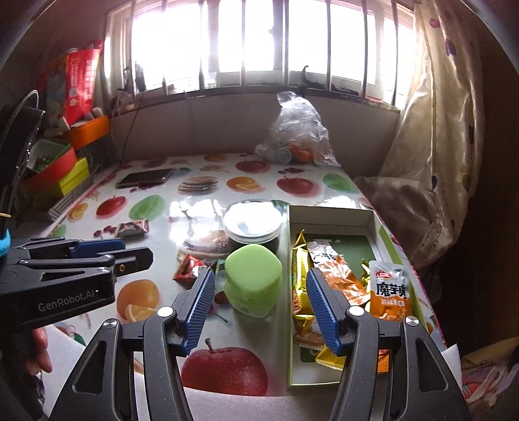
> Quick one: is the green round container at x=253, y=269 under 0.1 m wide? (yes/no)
yes
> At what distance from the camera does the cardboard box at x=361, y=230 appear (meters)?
0.300 m
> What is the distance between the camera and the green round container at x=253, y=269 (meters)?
0.172 m
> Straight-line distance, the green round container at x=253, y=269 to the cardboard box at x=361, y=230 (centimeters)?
21.7 cm
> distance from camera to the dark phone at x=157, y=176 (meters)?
0.471 m
